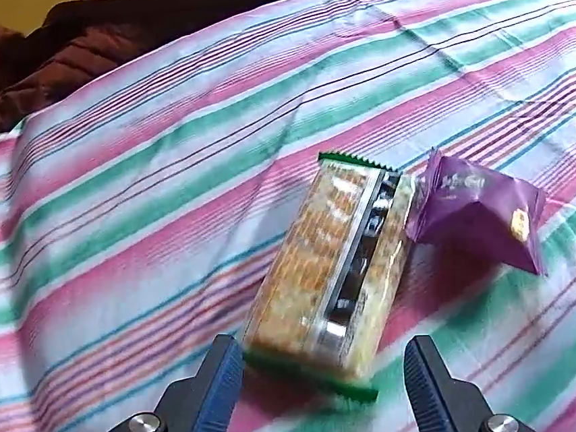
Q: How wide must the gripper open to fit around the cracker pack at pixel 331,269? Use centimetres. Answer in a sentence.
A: The cracker pack at pixel 331,269 is approximately 5.1 cm in width.
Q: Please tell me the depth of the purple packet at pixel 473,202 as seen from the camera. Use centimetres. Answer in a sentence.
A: Looking through the camera, the purple packet at pixel 473,202 is about 16.4 cm away.
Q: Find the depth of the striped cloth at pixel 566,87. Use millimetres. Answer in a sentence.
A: The striped cloth at pixel 566,87 appears at a camera distance of 246 mm.
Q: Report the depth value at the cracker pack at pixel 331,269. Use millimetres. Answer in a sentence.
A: The cracker pack at pixel 331,269 is at a depth of 163 mm.
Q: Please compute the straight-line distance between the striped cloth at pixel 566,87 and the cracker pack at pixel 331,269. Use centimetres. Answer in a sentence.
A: The direct distance between the striped cloth at pixel 566,87 and the cracker pack at pixel 331,269 works out to 22.5 cm.
